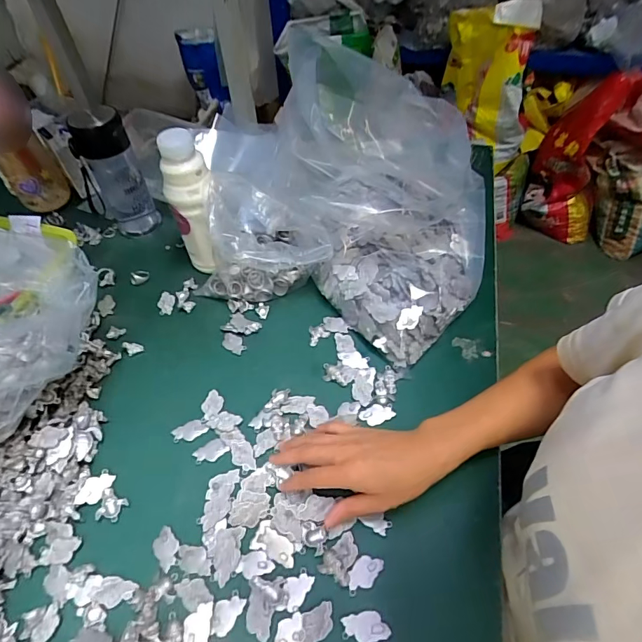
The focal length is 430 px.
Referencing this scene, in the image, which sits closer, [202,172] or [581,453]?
[581,453]

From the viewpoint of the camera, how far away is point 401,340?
49.7 centimetres

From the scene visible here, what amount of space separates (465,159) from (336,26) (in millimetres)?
1414

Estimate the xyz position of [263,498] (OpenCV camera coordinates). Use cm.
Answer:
(-5.6, 17.3, 41.5)

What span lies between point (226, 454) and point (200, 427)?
0.046 m

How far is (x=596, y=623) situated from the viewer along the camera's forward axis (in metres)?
0.207

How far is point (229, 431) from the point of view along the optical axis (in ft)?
1.521

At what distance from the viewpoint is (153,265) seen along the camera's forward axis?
2.087 ft

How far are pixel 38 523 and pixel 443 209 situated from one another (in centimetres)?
57.7

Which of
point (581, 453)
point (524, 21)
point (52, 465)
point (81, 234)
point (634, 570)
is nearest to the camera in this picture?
point (634, 570)

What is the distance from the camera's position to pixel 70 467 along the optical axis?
17.08 inches

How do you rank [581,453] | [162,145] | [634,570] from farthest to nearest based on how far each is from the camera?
[162,145] → [581,453] → [634,570]

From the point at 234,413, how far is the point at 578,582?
345 mm

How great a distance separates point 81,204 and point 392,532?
0.693 metres

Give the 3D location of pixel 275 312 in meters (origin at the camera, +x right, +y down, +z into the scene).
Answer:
(-0.061, -0.012, 0.573)

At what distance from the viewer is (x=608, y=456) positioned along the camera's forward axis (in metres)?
0.232

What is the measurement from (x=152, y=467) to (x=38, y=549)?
115mm

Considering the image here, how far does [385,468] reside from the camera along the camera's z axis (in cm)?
37.2

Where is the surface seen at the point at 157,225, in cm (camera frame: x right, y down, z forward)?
(-27.3, -16.0, 71.2)

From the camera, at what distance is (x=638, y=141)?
148.8 cm

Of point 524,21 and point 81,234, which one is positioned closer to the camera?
point 81,234

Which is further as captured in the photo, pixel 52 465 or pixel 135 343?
pixel 135 343

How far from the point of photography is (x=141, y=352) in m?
0.540
